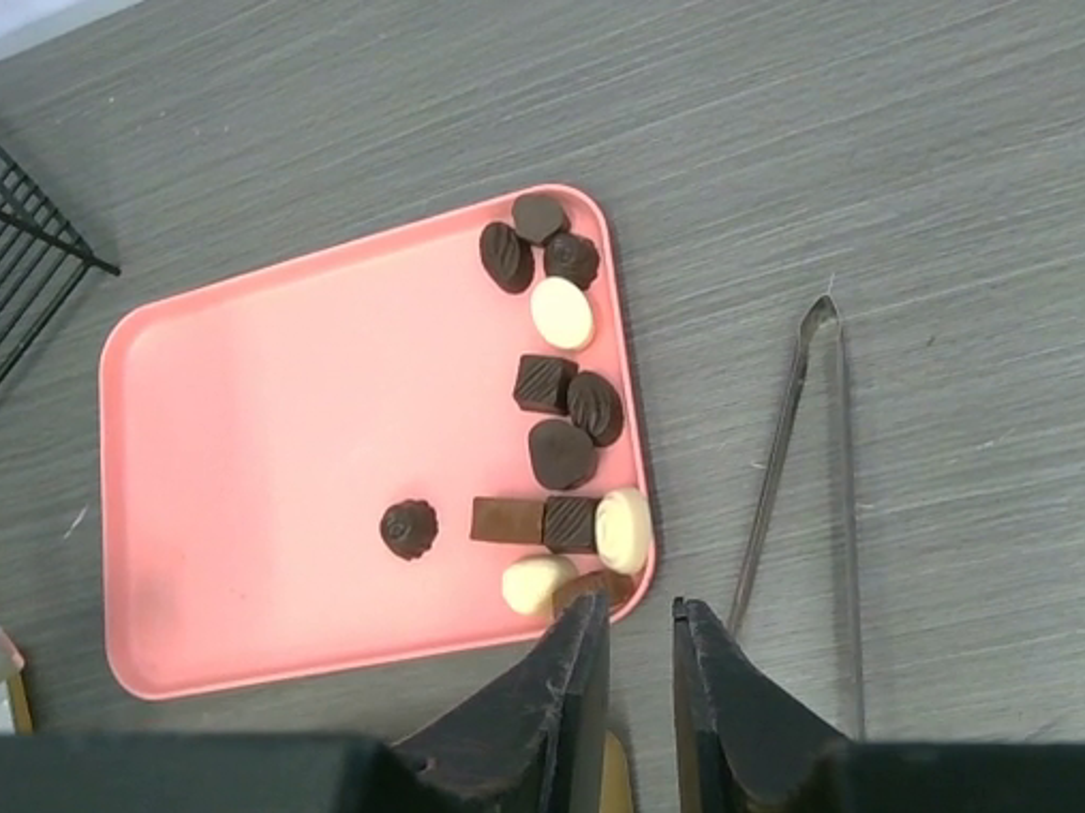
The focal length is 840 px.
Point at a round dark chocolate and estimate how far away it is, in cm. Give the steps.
Location: (559, 448)
Endpoints: (529, 455), (596, 455)
Span in pixels = 596 - 529 = 67 px
True span ≈ 3.1 cm
Distance = focal length · true span / span in pixels = 840 · 3.1 / 67 = 38.9 cm
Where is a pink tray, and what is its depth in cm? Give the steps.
Location: (294, 396)
Endpoints: (290, 262), (357, 663)
Span in pixels = √((357 - 290)² + (663 - 262)²) = 407 px
True span ≈ 22.1 cm
Distance = focal length · true span / span in pixels = 840 · 22.1 / 407 = 45.6 cm
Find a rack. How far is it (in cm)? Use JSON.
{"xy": [28, 257], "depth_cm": 51.3}
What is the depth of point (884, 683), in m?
0.35
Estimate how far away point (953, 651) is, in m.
0.35
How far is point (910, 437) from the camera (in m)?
0.36
